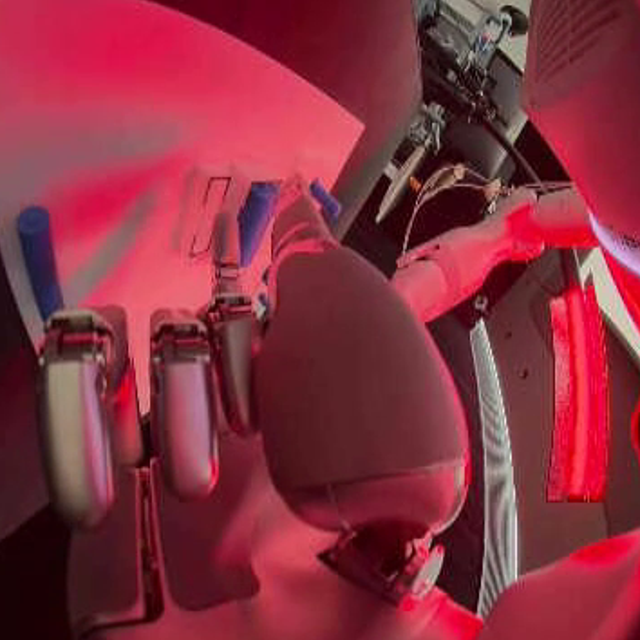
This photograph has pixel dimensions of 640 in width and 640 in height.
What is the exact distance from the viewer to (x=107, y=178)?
7.5cm

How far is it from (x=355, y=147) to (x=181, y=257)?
0.974 ft

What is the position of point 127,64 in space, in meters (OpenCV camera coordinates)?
(-0.072, -0.080, 0.052)

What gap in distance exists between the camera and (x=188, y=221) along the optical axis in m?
0.141

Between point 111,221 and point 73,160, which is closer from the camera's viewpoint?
point 73,160

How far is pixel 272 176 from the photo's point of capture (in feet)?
0.567

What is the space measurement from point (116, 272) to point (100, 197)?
4.8cm

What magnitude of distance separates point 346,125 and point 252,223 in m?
0.185

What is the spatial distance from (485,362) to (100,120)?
3.090 m

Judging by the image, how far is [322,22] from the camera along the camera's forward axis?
12.0cm

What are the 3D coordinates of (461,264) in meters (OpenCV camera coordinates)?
(0.276, -0.077, 0.428)

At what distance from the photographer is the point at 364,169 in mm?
474

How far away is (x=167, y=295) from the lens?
177mm

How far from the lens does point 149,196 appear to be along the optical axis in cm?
10.4

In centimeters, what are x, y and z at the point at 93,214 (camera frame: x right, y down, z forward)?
(-10.9, -3.9, 7.8)

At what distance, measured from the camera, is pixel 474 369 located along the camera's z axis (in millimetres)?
2512

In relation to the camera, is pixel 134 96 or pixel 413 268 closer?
pixel 134 96

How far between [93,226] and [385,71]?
355 mm

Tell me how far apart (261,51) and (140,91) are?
0.075m

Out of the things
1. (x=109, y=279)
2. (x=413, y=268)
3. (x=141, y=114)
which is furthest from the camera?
(x=413, y=268)

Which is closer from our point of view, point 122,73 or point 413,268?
point 122,73

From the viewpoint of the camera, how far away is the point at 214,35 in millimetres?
74

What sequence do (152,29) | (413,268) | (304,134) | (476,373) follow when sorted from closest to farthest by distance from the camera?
1. (152,29)
2. (304,134)
3. (413,268)
4. (476,373)
